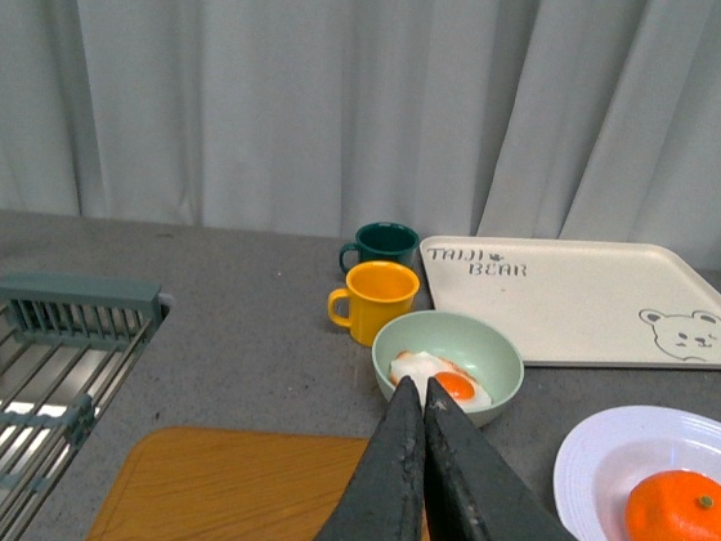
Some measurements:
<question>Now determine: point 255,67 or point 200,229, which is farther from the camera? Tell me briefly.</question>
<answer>That would be point 200,229.</answer>
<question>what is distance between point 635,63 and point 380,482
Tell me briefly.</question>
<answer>About 0.690 meters, straight-line.</answer>
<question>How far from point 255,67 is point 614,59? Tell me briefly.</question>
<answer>It comes to 0.446 meters.</answer>
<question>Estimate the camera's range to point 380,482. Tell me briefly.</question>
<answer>I'd say 0.068 meters.</answer>
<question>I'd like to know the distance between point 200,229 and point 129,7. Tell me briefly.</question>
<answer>Roughly 0.298 meters.</answer>
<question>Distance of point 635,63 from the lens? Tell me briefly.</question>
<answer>Depth: 0.613 meters.</answer>
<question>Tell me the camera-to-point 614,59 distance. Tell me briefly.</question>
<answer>0.637 meters from the camera.</answer>
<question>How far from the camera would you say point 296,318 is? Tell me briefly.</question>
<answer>I'd estimate 0.592 meters.</answer>
